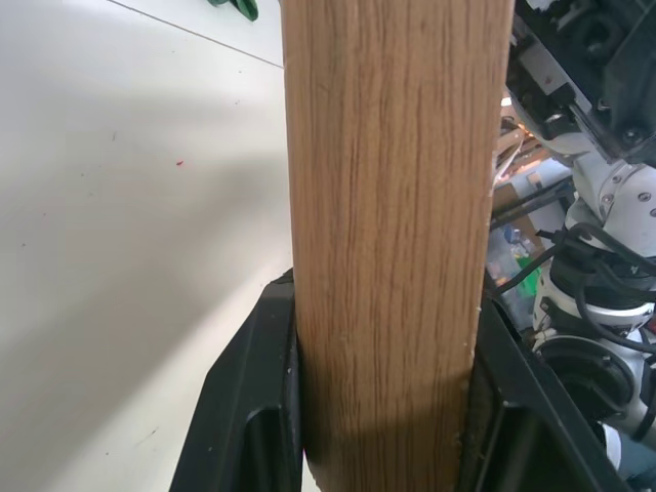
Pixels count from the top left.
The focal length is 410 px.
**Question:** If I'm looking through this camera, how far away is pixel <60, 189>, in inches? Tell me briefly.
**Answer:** 6.9 in or so.

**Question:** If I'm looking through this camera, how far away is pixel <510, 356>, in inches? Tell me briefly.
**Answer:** 2.5 in or so.

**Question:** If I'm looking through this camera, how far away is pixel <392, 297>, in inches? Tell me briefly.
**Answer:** 2.4 in or so.

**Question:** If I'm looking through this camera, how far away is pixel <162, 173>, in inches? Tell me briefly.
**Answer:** 9.3 in or so.

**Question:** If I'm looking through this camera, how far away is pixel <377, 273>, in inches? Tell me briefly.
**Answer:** 2.4 in or so.

